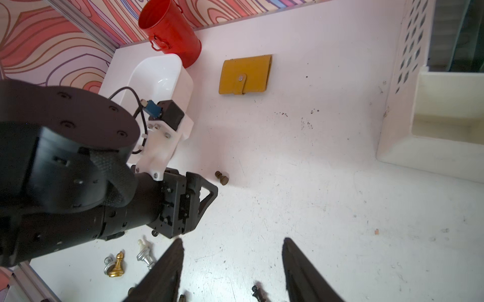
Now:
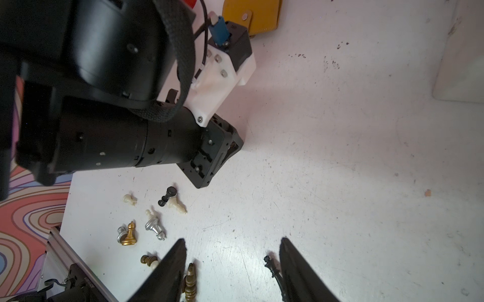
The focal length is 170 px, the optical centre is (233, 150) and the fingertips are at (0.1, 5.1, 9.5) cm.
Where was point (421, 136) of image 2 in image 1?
[370, 187]
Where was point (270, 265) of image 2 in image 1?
[257, 294]
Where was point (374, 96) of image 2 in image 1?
[338, 153]
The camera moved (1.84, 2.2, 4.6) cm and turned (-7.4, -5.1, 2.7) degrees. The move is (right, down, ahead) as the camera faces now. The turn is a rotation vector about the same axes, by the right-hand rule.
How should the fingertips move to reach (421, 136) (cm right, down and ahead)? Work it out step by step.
Same point in image 1: (370, 187)
Lens distortion: small
Corrected for the turn = (370, 187) rotated by (7.4, 5.1, -2.7) degrees = (395, 159)
Shift in x = 395 - 421 = -26 px
Pixels from centre = 395 - 233 = 162 px
Depth = (focal length * move right - pixels from centre * move ahead) / shift = (170 * 1.84 - 162 * 4.6) / (-26) = (312.8 - 745.2) / (-26) = -432.4 / (-26) = 16.6 cm
Right of the camera ~ 18.5 cm
Down from the camera ~ -1.3 cm
Offset = (right, down, depth) - fingertips = (18.5, -1.3, 16.6) - (0.1, 5.1, 9.5) = (18.4, -6.4, 7.1) cm
Between the fingers? no
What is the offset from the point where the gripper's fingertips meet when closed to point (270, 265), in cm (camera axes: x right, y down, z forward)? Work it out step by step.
Same point in image 1: (257, 294)
Lens distortion: small
Corrected for the turn = (257, 294) rotated by (7.4, 5.1, -2.7) degrees = (276, 260)
Shift in x = 276 - 270 = 6 px, too small to triangulate
Estimated depth ~ 21.4 cm
Right of the camera ~ 4.7 cm
Down from the camera ~ 13.6 cm
Offset = (right, down, depth) - fingertips = (4.7, 13.6, 21.4) - (0.1, 5.1, 9.5) = (4.6, 8.5, 11.9) cm
Between the fingers? no
